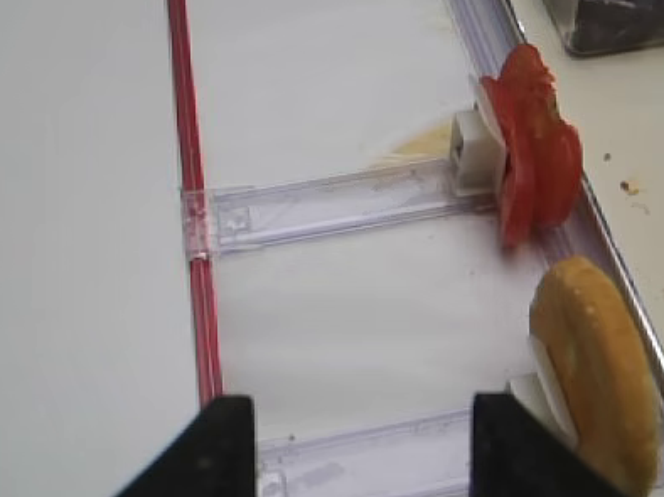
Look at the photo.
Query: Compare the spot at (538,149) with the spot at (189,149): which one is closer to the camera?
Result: the spot at (538,149)
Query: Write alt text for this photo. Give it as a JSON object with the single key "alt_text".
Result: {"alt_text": "View from above of a gripper's dark fingers over a white surface with clear rails, a red line on the left, and toy-like food pieces on the right."}
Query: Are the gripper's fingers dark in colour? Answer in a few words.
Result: Yes, they're dark.
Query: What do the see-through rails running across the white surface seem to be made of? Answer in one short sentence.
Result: They seem to be made of clear plastic.
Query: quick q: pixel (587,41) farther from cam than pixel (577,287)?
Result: yes
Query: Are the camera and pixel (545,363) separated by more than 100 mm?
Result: yes
